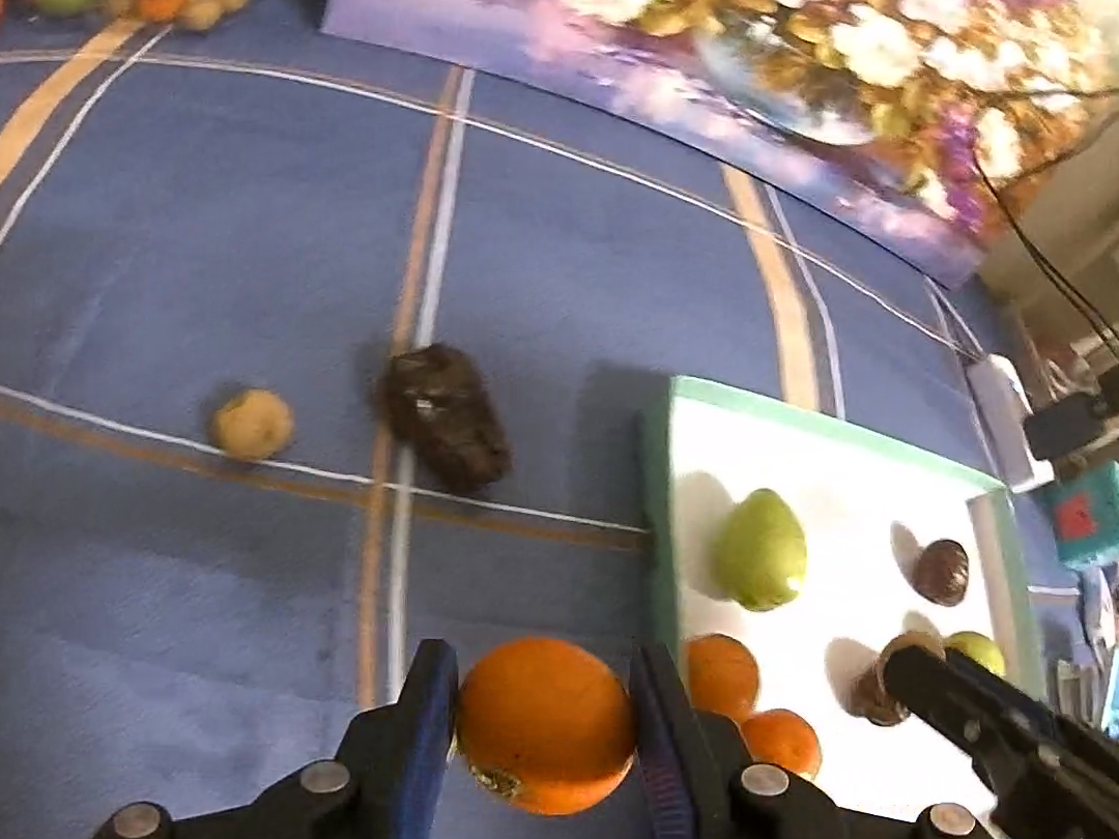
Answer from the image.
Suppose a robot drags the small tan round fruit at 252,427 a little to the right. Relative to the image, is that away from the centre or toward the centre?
Toward the centre

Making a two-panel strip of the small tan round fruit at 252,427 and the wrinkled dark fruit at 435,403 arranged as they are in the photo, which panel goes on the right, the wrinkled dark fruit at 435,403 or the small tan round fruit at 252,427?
The wrinkled dark fruit

